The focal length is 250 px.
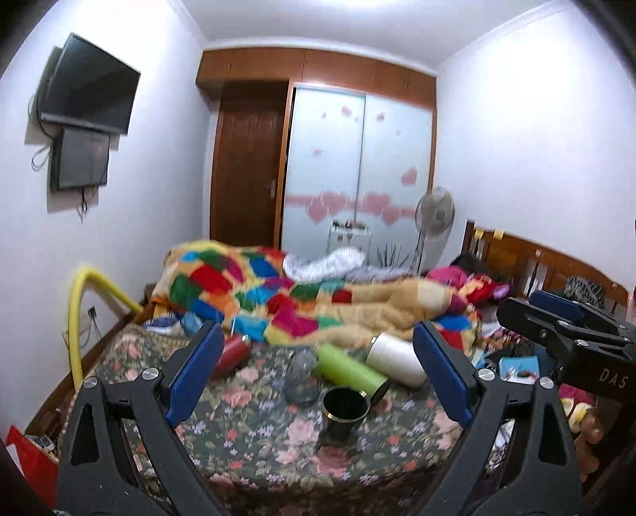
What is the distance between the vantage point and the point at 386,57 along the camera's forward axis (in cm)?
189.3

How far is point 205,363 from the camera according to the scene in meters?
0.085

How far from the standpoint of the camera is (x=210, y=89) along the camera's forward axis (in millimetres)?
2070

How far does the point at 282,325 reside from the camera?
76.3 centimetres

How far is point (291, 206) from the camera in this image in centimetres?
233.4

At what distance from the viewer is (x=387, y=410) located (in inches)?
15.36

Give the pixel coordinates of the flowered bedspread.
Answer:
[258,437]

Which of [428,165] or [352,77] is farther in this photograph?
[428,165]

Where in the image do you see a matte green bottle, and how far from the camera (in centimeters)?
(350, 371), 42.8 centimeters

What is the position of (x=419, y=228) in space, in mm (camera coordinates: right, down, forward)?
(860, -237, 1968)

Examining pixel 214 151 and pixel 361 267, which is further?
pixel 214 151

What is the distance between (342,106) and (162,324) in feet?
7.700

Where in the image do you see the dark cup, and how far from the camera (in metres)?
(344, 411), 0.349 metres

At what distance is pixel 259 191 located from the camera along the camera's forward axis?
282.1cm

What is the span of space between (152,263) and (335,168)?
74.06 inches

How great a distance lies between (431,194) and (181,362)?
211.5 centimetres

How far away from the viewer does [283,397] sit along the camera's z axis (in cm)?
41.3

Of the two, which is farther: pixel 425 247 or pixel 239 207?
pixel 239 207

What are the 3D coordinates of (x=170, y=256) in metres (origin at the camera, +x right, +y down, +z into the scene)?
(-0.758, 0.003, 1.085)

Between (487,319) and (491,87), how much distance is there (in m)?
1.714
